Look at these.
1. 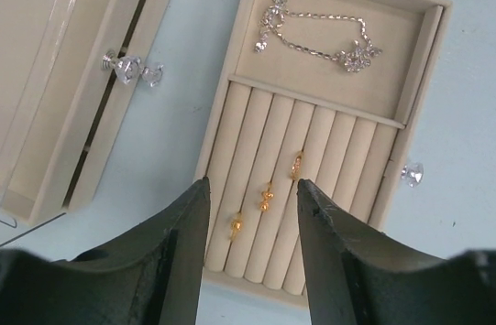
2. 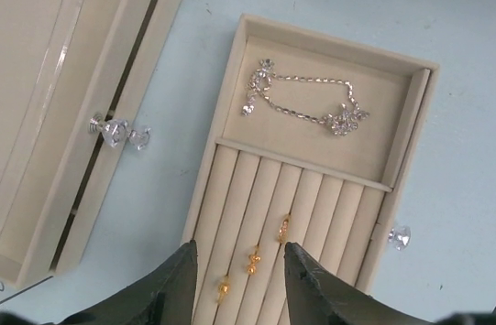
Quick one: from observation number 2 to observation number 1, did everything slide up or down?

up

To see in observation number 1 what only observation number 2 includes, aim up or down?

up

